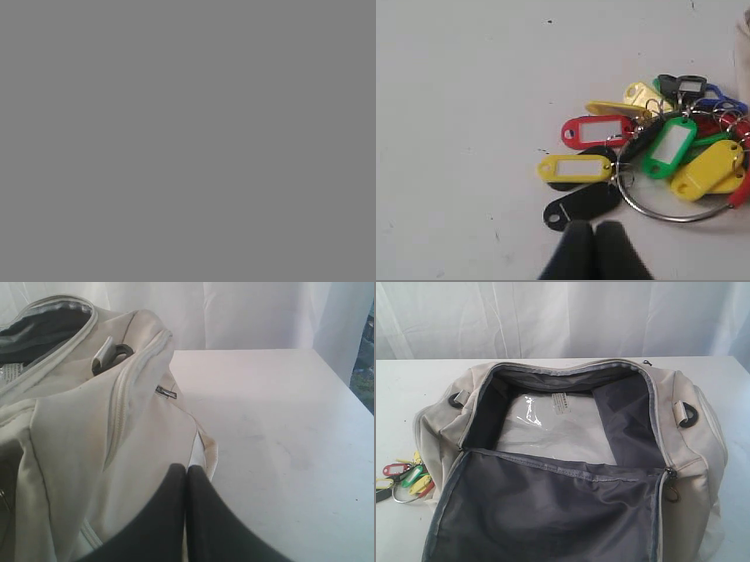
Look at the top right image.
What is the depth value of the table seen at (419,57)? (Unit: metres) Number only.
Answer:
0.399
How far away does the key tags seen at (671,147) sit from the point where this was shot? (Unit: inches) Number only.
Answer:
11.5
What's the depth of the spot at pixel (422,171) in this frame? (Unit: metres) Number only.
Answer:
0.310
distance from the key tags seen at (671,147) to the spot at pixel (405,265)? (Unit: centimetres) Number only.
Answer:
16.0
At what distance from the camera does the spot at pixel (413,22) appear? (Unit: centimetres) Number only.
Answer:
43.5
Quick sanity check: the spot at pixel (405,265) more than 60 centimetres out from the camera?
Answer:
No
